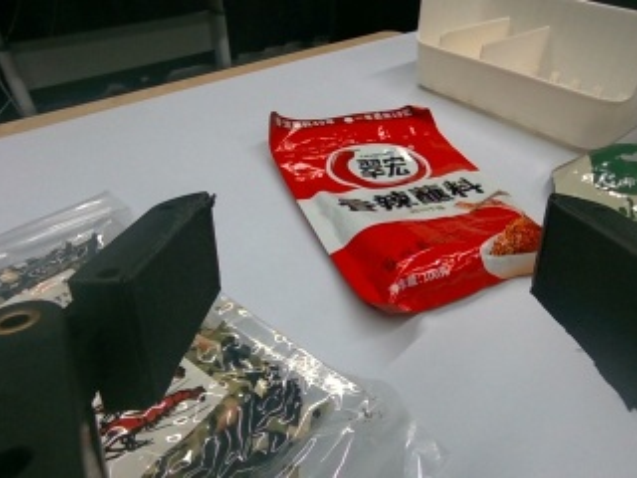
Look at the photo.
> Please tell me the depth of point (484, 96) as seen from the camera. Use cm. Number only.
41.5
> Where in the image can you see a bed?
Bed not visible.
> Point (456, 166) is how far from the camera (cm)? Number only.
34.7
